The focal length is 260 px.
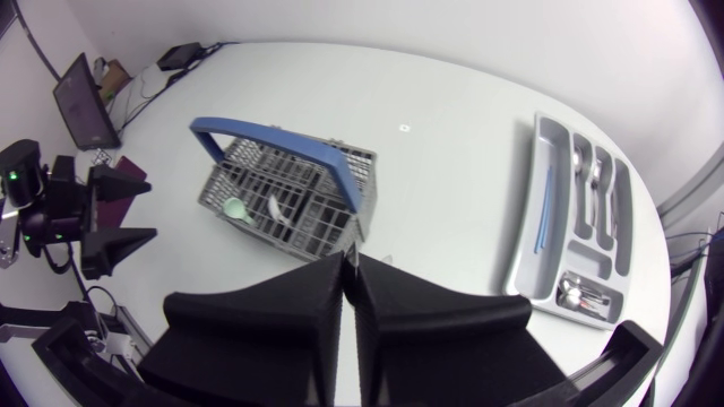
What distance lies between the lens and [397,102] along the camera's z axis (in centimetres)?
51.4

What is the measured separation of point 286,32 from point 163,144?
1.669 ft

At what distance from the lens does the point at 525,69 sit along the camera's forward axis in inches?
18.87

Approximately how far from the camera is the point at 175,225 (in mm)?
448

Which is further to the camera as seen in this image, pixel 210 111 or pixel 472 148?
pixel 210 111

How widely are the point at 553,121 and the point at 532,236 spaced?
24.2cm

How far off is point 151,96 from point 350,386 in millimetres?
1132

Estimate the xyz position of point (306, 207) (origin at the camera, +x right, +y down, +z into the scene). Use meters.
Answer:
(-0.051, 0.019, 0.288)

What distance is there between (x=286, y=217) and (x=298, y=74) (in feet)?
1.527

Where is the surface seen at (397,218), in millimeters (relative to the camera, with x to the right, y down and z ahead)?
(73, 45, 398)

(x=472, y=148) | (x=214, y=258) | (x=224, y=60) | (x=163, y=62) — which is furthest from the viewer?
(x=163, y=62)

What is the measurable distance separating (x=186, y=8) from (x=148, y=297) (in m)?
1.022

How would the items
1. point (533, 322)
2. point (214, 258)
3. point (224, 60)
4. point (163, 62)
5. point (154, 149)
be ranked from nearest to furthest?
point (533, 322), point (214, 258), point (154, 149), point (224, 60), point (163, 62)

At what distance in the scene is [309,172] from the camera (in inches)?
12.44

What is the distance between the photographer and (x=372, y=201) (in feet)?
1.201

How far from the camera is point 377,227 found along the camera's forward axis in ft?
1.295

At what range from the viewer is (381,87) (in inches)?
21.34

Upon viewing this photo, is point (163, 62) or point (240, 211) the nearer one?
point (240, 211)

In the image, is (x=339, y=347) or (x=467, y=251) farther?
(x=467, y=251)

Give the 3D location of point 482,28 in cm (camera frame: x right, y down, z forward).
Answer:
(30.2, -37.3, 45.0)

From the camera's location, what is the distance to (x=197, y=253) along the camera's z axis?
411mm

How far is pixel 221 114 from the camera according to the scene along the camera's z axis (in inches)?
23.00

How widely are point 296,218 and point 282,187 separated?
0.046m
